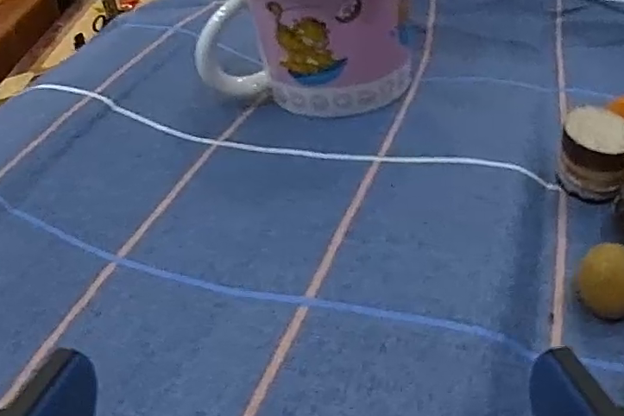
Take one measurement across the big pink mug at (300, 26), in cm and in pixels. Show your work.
Actual size ≈ 10.3 cm
Endpoints: (209, 24), (402, 29)
Size in pixels = √((402 - 209)² + (29 - 24)²) = 193 px
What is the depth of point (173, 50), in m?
0.332
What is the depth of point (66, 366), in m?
0.092
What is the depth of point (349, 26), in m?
0.251
